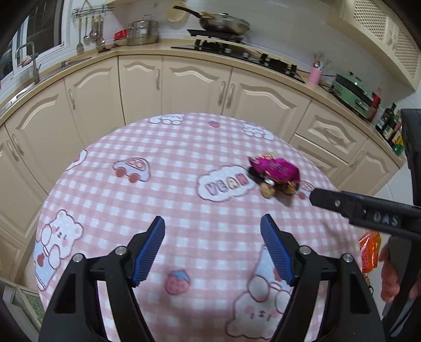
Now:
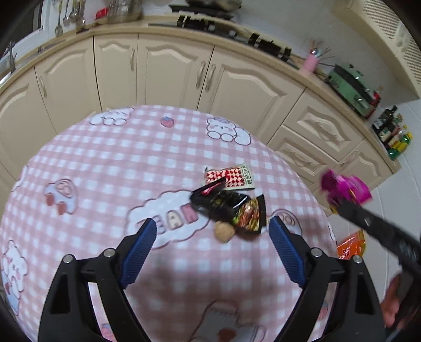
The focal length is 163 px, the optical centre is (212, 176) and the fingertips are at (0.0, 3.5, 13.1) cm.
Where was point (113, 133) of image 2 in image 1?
[173, 129]
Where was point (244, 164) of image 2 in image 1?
[273, 152]
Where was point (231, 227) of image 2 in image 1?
[272, 189]
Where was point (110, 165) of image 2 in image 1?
[178, 149]
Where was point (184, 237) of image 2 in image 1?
[240, 194]
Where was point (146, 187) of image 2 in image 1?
[209, 163]
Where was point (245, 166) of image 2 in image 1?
[274, 153]
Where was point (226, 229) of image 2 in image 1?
[269, 190]
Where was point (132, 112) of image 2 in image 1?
[184, 116]
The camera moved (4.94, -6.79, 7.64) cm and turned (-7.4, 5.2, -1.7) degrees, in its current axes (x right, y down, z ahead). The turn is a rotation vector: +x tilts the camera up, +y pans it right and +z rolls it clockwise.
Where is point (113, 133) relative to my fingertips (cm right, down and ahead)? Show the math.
Same point in image 1: (173, 129)
Lens distortion: too large to triangulate
Estimated depth ≈ 20.5 cm
Right of the camera ≈ -14.9 cm
Down from the camera ≈ -6.4 cm
From the fingertips = (right, down, depth) - fingertips = (-14.9, -6.4, 20.5) - (0.0, 3.5, 13.1) = (-14.9, -9.9, 7.4) cm
If I closed now, would that point be between the fingertips? no
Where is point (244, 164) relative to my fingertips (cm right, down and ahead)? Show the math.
Same point in image 1: (273, 152)
Lens distortion: too large to triangulate
Estimated depth ≈ 23.2 cm
Right of the camera = (x - centre x) · depth / focal length = (244 - 212) · 23.2 / 163 = 4.6 cm
Down from the camera = (y - centre y) · depth / focal length = (164 - 176) · 23.2 / 163 = -1.7 cm
From the fingertips = (right, down, depth) - fingertips = (4.6, -1.7, 23.2) - (0.0, 3.5, 13.1) = (4.6, -5.2, 10.1) cm
If I closed now, would that point be between the fingertips? no
